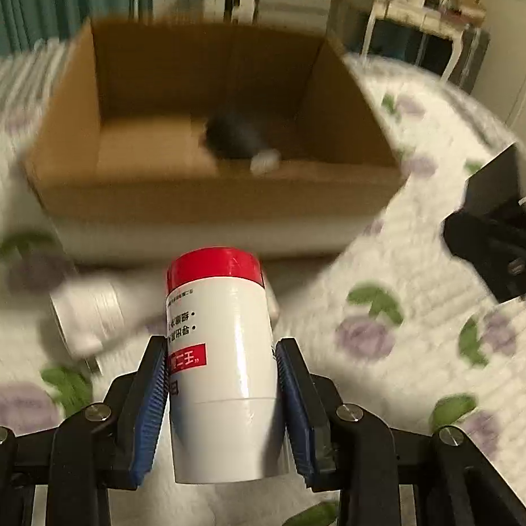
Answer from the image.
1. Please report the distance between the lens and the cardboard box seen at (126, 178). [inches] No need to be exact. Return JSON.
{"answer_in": 7}
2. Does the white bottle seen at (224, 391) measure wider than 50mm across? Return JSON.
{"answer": false}
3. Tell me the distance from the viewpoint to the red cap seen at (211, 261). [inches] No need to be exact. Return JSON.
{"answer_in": 5}
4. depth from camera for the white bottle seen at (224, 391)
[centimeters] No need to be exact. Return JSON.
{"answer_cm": 9}
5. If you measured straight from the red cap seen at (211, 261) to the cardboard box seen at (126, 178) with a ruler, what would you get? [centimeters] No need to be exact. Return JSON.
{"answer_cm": 8}
